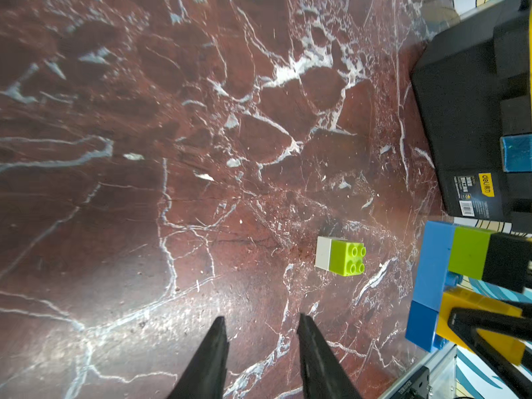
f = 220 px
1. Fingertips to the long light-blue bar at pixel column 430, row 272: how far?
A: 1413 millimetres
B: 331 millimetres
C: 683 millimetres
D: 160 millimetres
D
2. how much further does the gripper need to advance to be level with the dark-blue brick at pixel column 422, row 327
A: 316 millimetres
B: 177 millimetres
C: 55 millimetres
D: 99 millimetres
C
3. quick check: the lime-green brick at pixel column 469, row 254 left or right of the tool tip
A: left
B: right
B
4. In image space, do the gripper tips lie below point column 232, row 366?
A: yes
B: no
B
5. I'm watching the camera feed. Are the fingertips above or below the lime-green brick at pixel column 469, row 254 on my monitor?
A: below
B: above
A
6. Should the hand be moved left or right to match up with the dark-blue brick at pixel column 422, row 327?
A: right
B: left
A
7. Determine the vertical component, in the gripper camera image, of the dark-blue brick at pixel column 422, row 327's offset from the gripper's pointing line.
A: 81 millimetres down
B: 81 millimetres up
A
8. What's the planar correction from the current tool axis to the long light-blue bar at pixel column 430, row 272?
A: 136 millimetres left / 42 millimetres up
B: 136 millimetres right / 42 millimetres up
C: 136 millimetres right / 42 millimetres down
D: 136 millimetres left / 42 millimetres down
C
